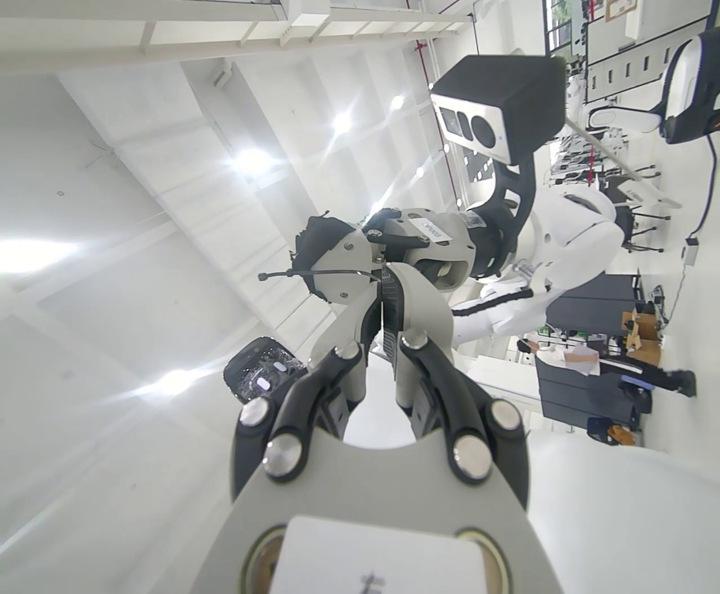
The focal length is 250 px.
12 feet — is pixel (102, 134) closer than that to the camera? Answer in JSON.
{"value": true}

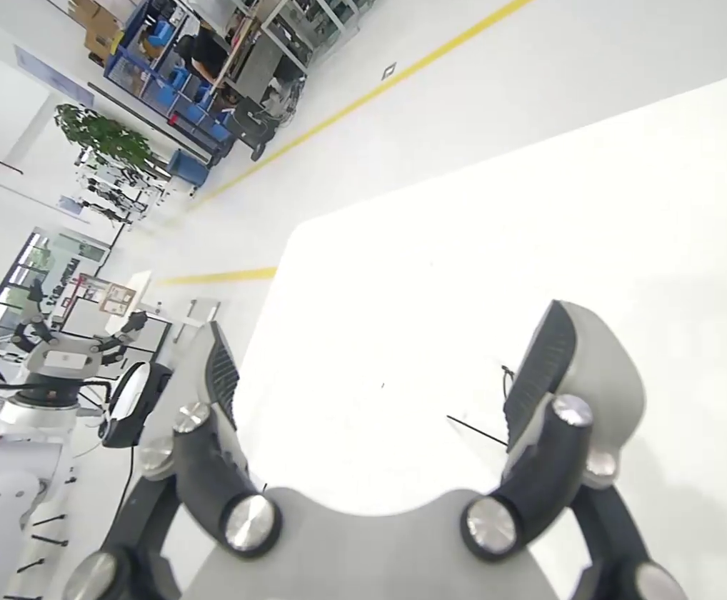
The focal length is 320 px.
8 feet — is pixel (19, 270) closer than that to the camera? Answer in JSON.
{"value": false}

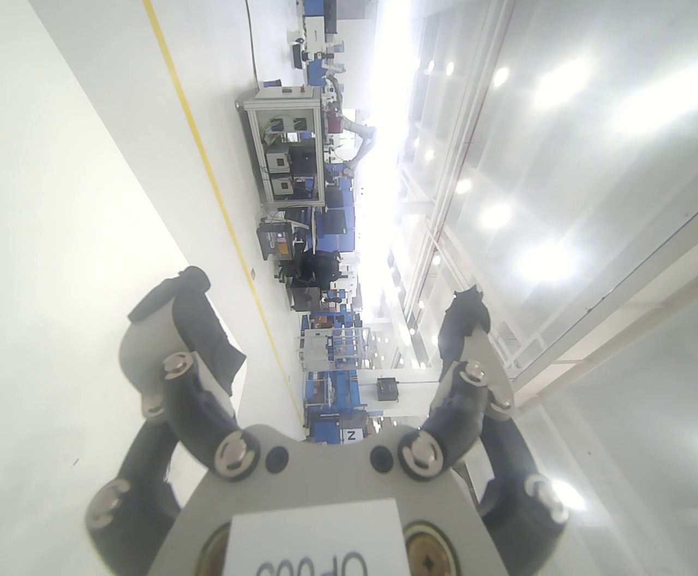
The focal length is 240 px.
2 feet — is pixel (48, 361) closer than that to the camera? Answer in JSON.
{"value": true}

